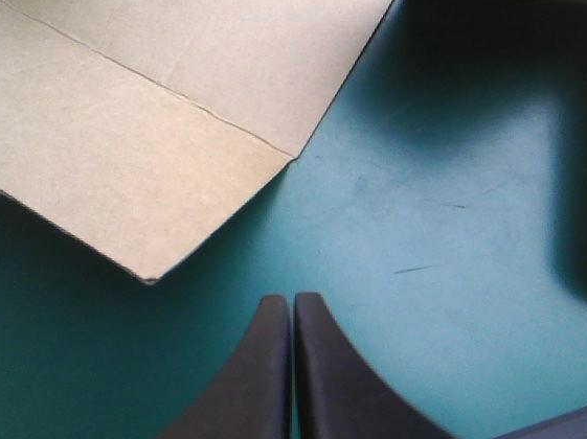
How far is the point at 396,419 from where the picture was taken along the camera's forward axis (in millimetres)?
71

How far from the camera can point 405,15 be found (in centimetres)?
24.1

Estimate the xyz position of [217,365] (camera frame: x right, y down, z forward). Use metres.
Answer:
(-0.031, 0.059, 0.211)

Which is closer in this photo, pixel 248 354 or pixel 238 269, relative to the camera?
pixel 248 354

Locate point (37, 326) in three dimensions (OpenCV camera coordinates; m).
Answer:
(-0.107, 0.045, 0.219)

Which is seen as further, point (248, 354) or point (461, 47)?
point (461, 47)

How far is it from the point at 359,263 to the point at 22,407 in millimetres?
148

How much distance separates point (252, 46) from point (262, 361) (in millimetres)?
187

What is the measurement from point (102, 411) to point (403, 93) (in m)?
0.184

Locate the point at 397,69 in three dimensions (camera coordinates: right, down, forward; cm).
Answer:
(4.7, -6.9, 23.5)

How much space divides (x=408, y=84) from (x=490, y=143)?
44mm

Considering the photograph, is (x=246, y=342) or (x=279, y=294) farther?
(x=279, y=294)

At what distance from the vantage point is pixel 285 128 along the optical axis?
23.2cm

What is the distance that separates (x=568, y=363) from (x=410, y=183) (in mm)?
91

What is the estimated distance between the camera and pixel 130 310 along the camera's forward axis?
21.8cm

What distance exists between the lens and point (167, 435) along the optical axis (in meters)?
0.068

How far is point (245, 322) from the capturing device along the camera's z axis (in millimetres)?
214

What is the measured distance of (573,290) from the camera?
0.209 meters

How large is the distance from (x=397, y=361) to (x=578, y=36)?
165 mm

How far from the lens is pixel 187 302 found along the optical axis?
0.217 m

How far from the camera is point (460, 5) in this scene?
0.240 metres
